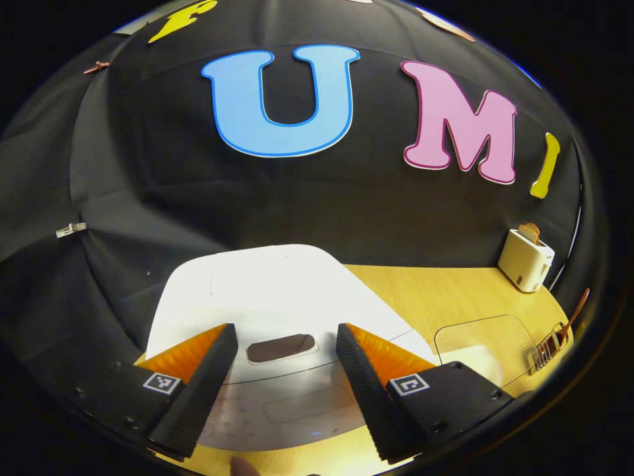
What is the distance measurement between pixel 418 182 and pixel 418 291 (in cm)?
32.6

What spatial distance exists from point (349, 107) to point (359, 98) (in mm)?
33

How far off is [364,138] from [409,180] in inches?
5.77

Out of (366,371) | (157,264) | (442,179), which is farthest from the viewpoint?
(157,264)

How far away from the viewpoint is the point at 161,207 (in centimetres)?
47.6

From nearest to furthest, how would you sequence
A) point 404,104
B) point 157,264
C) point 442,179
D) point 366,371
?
point 366,371 → point 404,104 → point 442,179 → point 157,264

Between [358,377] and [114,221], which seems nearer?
[358,377]

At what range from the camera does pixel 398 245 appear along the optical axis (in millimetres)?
563

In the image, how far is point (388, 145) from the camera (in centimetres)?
38.3

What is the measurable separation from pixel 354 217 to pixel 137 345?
0.804 m

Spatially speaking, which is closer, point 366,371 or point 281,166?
point 366,371

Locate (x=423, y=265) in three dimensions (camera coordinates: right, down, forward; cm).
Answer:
(34.4, 9.4, 61.3)

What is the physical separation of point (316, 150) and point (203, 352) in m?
0.412

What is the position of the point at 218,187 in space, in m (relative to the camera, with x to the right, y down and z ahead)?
(-0.229, -0.139, 0.449)

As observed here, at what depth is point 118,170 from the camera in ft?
1.252

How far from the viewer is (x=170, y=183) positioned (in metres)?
0.434

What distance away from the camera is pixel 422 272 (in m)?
0.613

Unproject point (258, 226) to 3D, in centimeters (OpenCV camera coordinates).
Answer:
(-14.9, -3.5, 52.7)

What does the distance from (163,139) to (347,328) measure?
1.840 ft

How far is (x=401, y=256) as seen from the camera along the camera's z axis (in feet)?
1.939

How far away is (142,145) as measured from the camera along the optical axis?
0.358 metres

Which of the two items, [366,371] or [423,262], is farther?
[423,262]

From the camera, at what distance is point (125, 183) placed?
1.341ft
